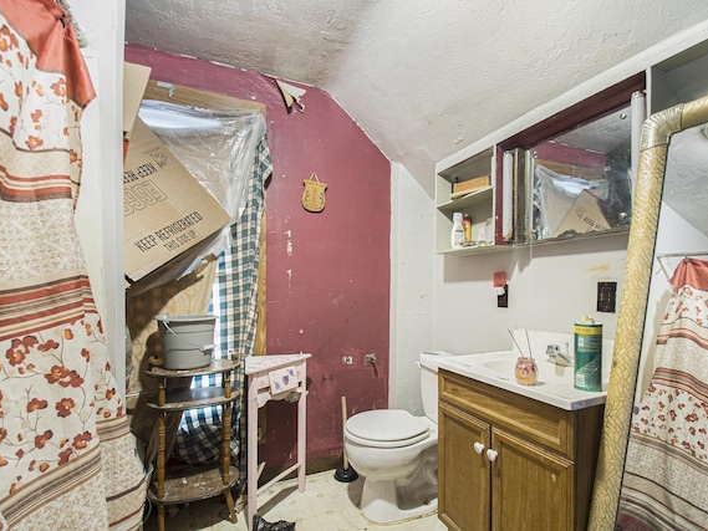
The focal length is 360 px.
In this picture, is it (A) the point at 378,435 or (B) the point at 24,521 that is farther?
(A) the point at 378,435

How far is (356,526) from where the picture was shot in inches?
68.4

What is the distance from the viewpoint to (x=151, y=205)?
1601 millimetres

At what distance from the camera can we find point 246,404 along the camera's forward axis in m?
1.87

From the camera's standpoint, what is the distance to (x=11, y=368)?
0.55 meters

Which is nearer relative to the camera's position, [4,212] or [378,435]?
[4,212]

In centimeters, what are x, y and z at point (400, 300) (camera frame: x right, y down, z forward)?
(32, 24, 245)

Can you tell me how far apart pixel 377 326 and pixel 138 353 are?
1.38 metres

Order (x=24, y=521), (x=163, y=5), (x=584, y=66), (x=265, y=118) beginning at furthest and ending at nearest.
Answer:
(x=265, y=118)
(x=163, y=5)
(x=584, y=66)
(x=24, y=521)

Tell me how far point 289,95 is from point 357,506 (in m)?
2.38

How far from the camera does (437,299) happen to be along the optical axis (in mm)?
2472

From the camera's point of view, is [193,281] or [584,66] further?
[193,281]

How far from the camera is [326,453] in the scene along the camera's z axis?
227 cm

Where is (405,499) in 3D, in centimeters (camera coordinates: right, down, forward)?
(28, 125, 190)

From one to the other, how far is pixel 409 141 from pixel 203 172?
1.21m

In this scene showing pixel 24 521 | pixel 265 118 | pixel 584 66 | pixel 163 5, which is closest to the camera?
pixel 24 521

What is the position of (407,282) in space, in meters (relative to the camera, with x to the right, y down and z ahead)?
(0.37, 0.12, 2.47)

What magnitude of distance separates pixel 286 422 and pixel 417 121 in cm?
193

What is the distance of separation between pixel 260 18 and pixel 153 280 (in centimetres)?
136

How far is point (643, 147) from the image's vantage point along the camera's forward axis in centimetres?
107

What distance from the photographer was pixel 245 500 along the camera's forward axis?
1904mm

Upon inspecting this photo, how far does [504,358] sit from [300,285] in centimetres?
123

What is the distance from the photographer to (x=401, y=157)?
240 cm
